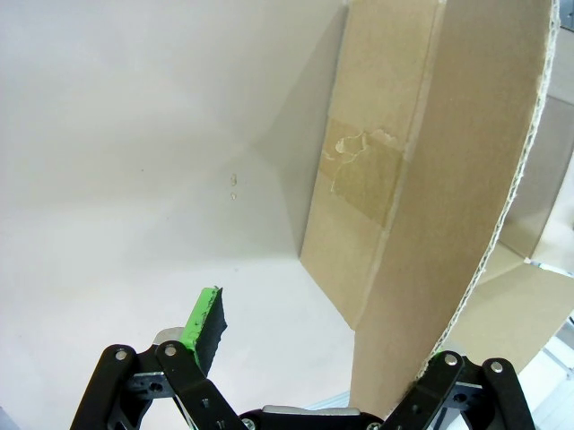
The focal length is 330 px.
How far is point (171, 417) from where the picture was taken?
1.251ft

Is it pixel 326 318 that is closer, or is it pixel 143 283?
pixel 143 283

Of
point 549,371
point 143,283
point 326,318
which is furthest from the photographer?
point 549,371

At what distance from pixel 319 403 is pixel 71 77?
1.994ft

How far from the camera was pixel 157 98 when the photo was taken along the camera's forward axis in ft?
0.668

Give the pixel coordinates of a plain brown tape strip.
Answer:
[363, 174]

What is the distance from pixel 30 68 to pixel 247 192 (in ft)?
0.651

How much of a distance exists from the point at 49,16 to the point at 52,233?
163 millimetres

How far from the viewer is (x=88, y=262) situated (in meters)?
0.235

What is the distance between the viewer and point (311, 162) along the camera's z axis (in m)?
0.283

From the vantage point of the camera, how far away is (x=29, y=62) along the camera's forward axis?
14.8cm

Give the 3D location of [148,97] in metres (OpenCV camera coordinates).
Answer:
(-0.096, -0.085, 0.200)

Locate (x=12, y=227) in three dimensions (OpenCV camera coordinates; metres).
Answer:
(-0.217, 0.006, 0.191)

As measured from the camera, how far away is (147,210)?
0.787ft

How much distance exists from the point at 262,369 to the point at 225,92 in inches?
13.59

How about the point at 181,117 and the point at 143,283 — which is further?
the point at 143,283

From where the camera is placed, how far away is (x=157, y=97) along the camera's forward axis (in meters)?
0.203

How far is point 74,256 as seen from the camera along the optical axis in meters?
0.227
